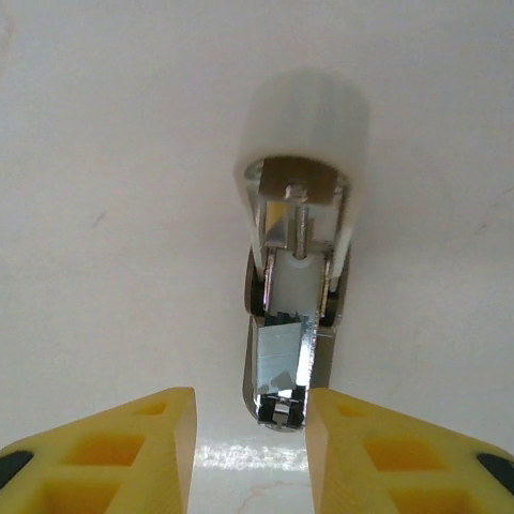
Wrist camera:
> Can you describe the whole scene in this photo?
An opened stapler with a white top and shiny metal parts sits on a pale, faintly marked surface. Two yellow gripper fingers with hollow cutouts reach in from the bottom corners. Nothing else is on the surface.
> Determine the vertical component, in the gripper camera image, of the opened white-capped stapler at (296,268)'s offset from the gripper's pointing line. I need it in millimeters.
Estimate: 19mm up.
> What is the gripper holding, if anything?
Nothing
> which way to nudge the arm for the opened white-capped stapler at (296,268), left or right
For the opened white-capped stapler at (296,268), it's right.
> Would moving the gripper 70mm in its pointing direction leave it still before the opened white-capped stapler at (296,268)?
no
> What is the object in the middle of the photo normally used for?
Fastening sheets of paper together
